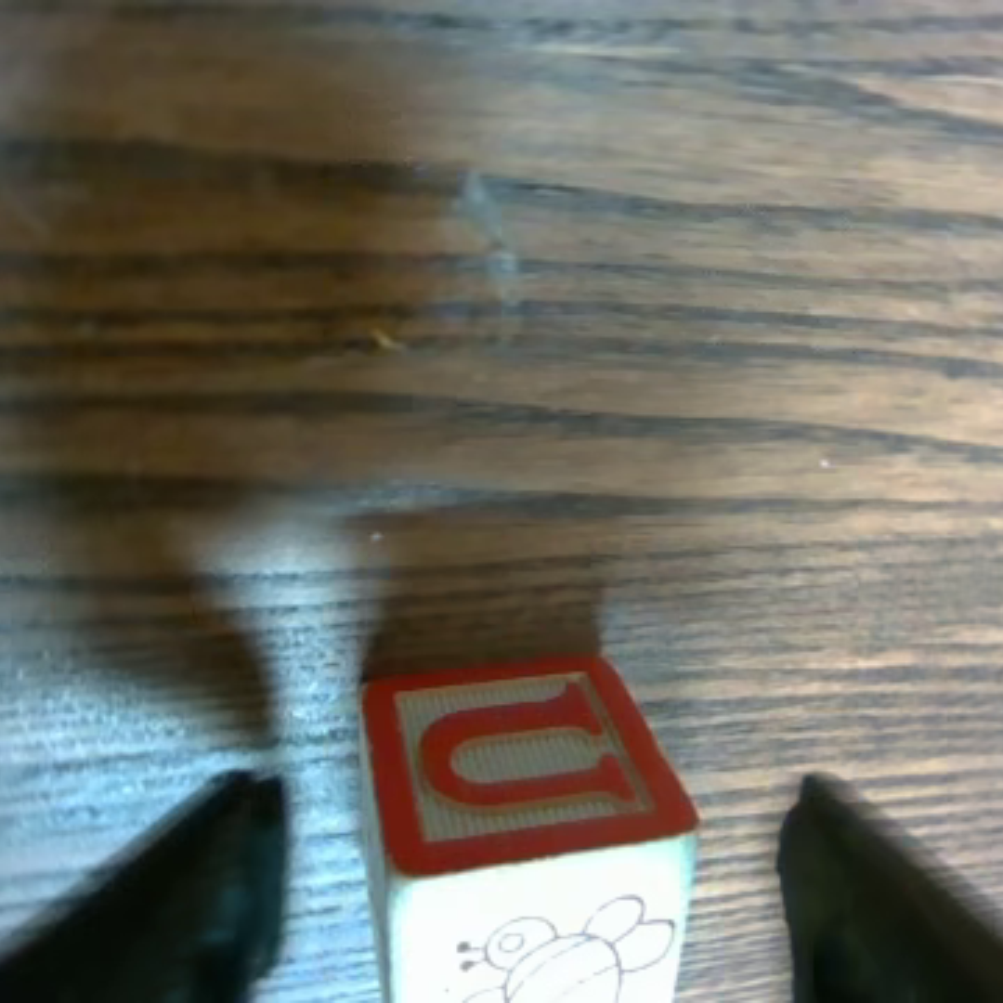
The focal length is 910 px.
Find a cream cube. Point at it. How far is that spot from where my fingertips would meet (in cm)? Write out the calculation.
Where the fingertips would meet: at (496, 824), depth ≈ 9.5 cm
Cream cube: at (530, 809), depth ≈ 8.7 cm
Ahead = object depth - fingertip depth = 8.7 - 9.5 = -0.8 cm
Right of the fingertips ≈ 0.3 cm
Down from the fingertips ≈ -0.4 cm
Straight-line distance = √(ahead² + right² + down²) = √((-0.8)² + 0.3² + (-0.4)²) = 0.9 cm
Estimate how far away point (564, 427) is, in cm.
9.7
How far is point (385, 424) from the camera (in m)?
0.09
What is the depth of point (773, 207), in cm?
9.3
